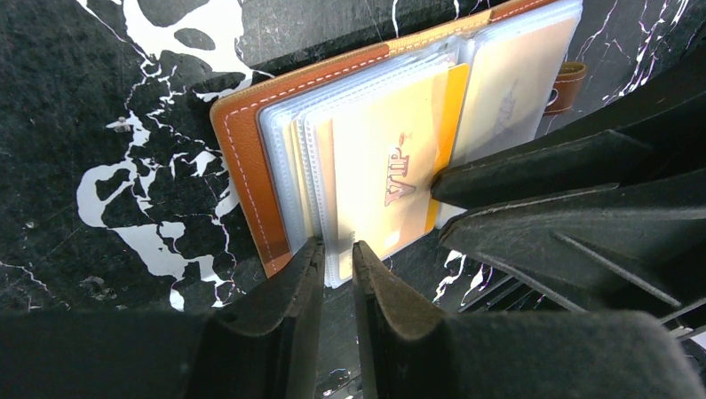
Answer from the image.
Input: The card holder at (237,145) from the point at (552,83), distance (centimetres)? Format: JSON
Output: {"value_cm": 14.2}
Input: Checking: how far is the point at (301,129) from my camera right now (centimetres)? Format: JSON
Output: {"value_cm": 10.9}
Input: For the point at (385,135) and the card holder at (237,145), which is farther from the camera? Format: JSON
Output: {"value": "point at (385,135)"}
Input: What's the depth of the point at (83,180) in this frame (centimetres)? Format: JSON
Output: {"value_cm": 9.8}
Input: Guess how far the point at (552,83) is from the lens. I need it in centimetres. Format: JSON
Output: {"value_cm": 17.1}
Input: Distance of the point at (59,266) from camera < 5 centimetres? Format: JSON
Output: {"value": false}
